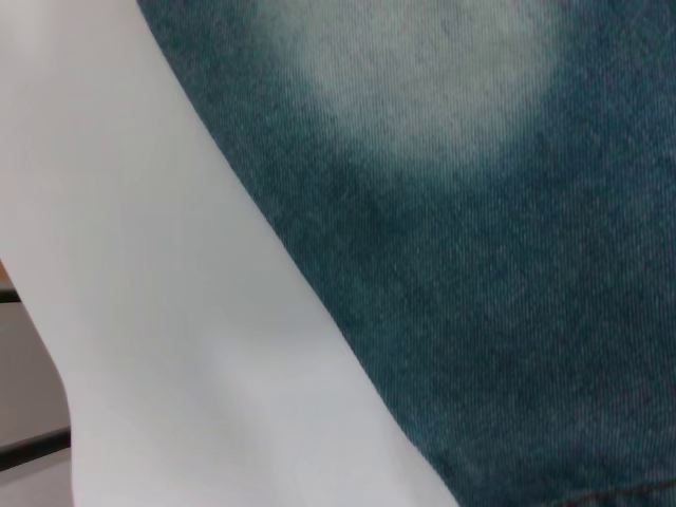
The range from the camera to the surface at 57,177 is 251 mm.
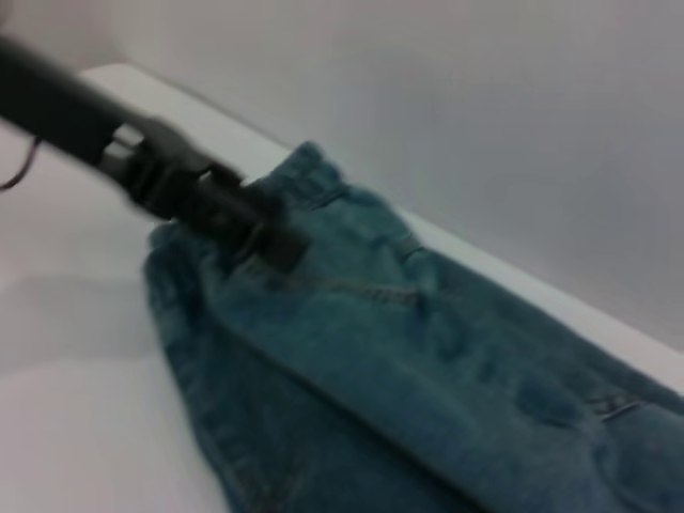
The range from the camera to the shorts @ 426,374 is 315 mm.
